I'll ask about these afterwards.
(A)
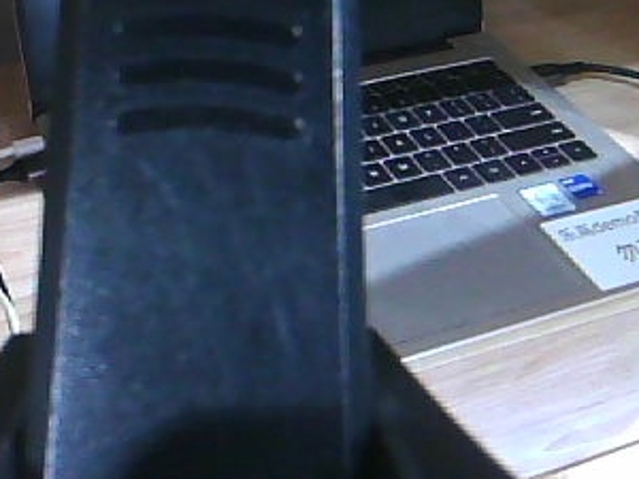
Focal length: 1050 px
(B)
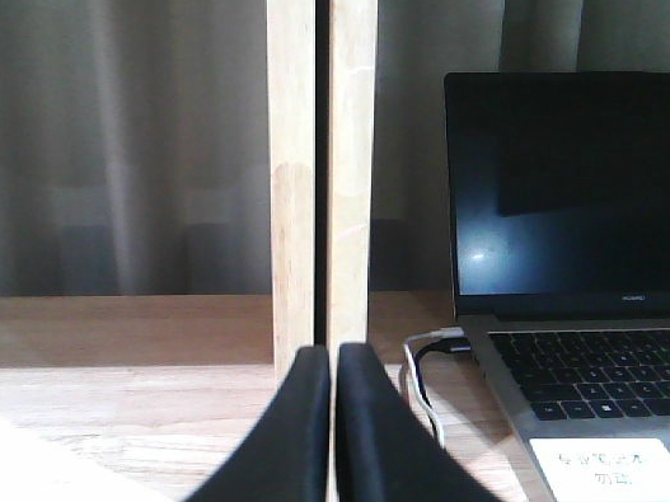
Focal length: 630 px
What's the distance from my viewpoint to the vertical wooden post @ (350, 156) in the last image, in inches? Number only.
10.1
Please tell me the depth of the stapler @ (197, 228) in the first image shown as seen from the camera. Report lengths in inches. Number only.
3.8
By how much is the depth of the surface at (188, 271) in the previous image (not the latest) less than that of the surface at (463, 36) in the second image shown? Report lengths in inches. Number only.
19.5
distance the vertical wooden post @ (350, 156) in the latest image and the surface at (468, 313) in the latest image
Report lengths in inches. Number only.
12.1
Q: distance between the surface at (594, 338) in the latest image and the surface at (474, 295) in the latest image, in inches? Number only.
3.8
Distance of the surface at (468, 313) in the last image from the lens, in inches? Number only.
20.9
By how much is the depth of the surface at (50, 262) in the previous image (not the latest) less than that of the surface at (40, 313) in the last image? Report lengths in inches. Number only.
19.1
